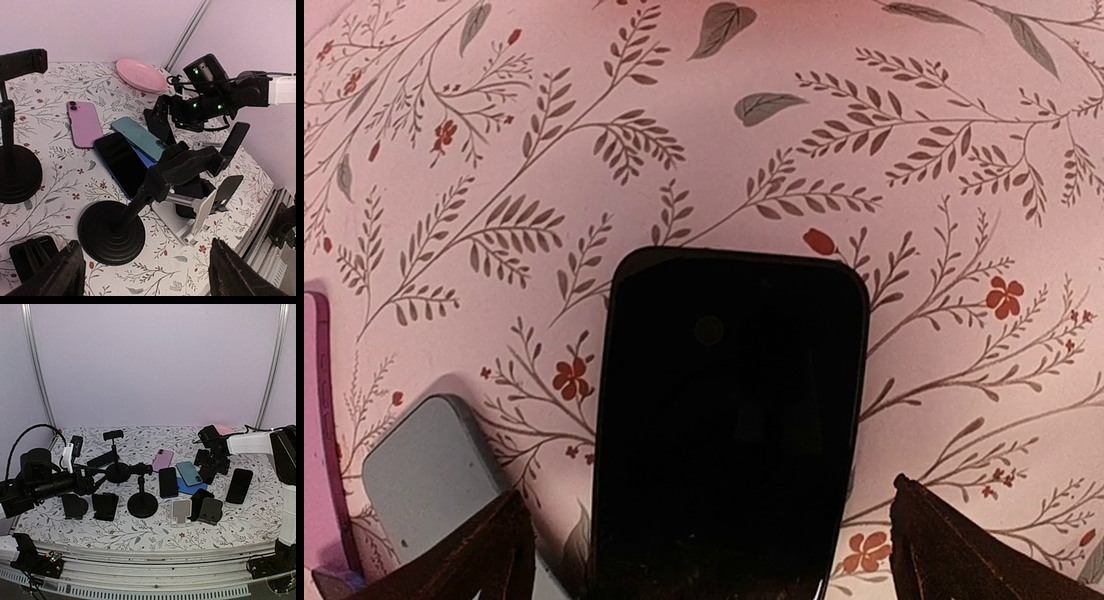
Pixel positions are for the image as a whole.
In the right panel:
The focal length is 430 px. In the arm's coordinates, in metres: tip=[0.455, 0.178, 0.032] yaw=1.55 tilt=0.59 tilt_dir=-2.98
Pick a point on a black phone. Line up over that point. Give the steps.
Black phone: pixel (729, 413)
Going straight down, the gripper lands at: (718, 496)
Gap right in the image ≈ 0.004 m
Gap up in the image ≈ 0.023 m
Image right, in the arm's axes = (cos(yaw), sin(yaw)) = (cos(1.55), sin(1.55)) = (0.021, 1.000)
Image up, in the arm's axes = (-sin(yaw), cos(yaw)) = (-1.000, 0.021)
Move = gap right * image right + gap up * image up = 0.004 * (0.021, 1.000) + 0.023 * (-1.000, 0.021) = (-0.023, 0.004) m
New position = tip + move = (0.455, 0.178) + (-0.023, 0.004) = (0.432, 0.182) m
Length of the move = sqrt((-0.023)^2 + 0.004^2) = 0.023 m
Already lined up (within 0.02 m)? 0.023 >= 0.02, so no
